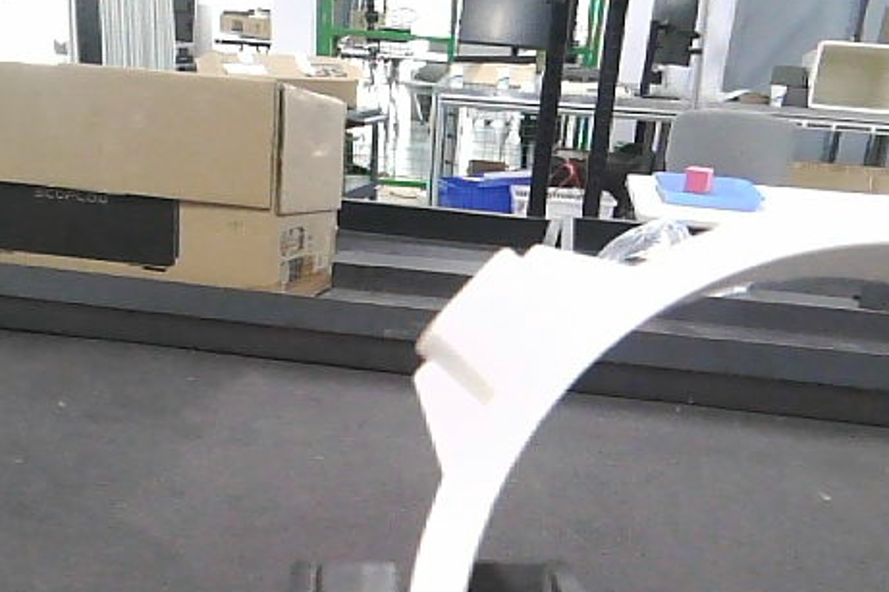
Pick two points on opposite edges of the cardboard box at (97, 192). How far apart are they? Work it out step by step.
True span ≈ 22.0 cm
Opposite edges: (90, 271), (109, 68)
Span in pixels = √((109 − 90)² + (271 − 68)²) = 204 px
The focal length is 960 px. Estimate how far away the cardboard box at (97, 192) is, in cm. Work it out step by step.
Depth = focal length × true span / span in pixels = 960 × 22.0 / 204 = 103.5 cm
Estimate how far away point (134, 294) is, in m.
1.05
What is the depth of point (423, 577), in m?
0.10
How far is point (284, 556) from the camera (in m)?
0.69
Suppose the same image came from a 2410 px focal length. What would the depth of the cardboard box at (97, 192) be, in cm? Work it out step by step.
Depth = focal length × true span / span in pixels = 2410 × 22.0 / 204 = 259.9 cm
